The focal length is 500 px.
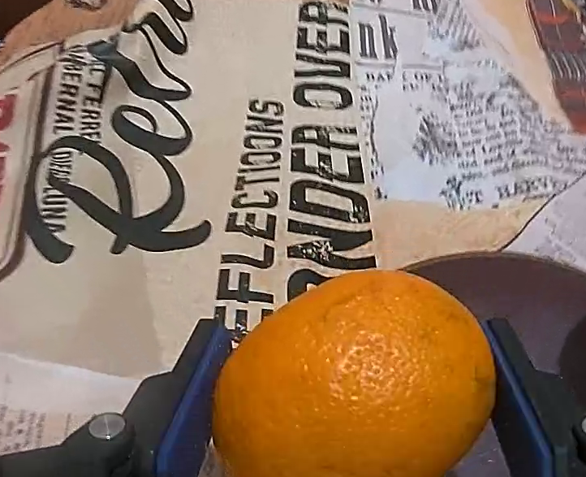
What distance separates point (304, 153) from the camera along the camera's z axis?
0.929 feet

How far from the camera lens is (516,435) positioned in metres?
0.081

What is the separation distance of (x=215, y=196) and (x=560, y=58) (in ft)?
1.077

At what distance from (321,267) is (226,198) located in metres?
0.063

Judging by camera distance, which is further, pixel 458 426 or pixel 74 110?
pixel 74 110

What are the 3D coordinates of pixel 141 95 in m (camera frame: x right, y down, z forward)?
(-0.104, -0.094, 0.318)

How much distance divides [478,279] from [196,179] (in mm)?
157

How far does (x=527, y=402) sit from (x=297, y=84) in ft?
0.968

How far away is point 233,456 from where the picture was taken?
0.086 m

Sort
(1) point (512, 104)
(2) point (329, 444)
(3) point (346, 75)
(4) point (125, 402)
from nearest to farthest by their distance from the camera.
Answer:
1. (2) point (329, 444)
2. (4) point (125, 402)
3. (1) point (512, 104)
4. (3) point (346, 75)

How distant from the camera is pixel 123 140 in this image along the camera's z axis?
0.288m

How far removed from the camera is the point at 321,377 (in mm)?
78

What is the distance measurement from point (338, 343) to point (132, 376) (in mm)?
118

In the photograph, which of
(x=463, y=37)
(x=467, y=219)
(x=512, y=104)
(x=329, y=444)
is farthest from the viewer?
(x=463, y=37)

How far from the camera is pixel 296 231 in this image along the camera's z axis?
0.776 feet

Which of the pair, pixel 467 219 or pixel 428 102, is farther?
pixel 428 102

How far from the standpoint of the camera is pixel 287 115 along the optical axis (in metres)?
0.319

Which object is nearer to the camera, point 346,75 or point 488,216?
point 488,216

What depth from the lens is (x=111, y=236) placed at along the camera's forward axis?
223 millimetres

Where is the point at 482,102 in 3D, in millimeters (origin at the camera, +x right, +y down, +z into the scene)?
(130, -94, 319)

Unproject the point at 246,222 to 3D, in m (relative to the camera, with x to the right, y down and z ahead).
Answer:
(-0.022, -0.007, 0.232)

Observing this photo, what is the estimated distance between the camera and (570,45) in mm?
393

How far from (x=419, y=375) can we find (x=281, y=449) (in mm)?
26
